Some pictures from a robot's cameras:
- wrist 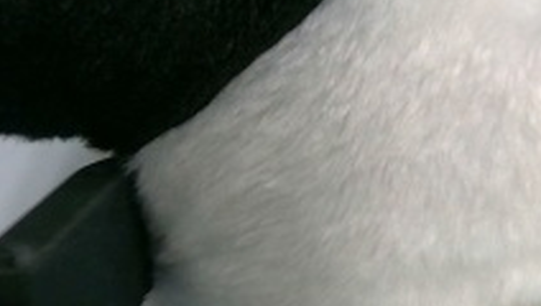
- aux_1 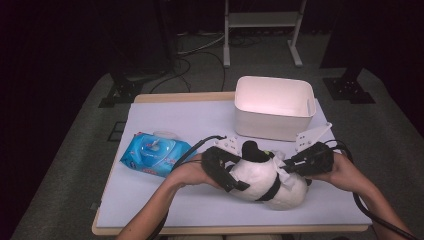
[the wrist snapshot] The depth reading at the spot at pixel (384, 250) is 7.7 centimetres.
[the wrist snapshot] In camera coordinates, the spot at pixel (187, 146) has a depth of 8.1 centimetres.
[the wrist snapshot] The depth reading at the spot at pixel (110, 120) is 8.4 centimetres.
